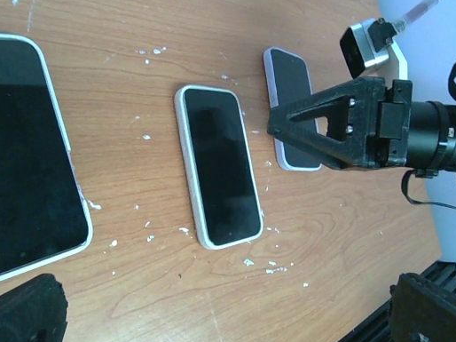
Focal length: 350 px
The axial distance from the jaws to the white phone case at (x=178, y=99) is 23.7 cm.
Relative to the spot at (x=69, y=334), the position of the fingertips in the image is higher.
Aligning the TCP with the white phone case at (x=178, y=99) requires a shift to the left.
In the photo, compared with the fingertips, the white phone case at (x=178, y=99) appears higher.
